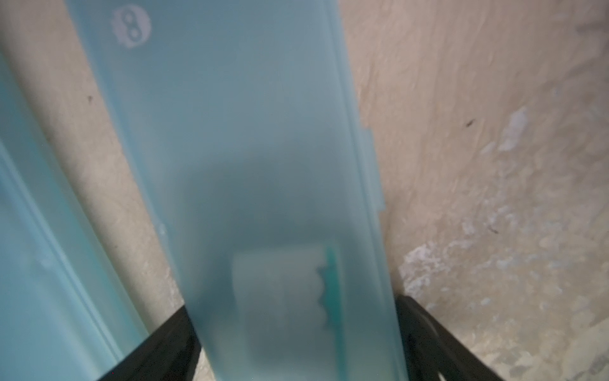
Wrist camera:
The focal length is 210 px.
pixel (395, 71) observed depth:
7.8 cm.
camera-to-pixel (489, 291) distance:
9.6 cm.
distance from pixel (489, 291) to pixel (513, 244):
2.2 cm.
pixel (158, 298) depth:
9.8 cm.
distance from camera to pixel (505, 350):
10.2 cm.
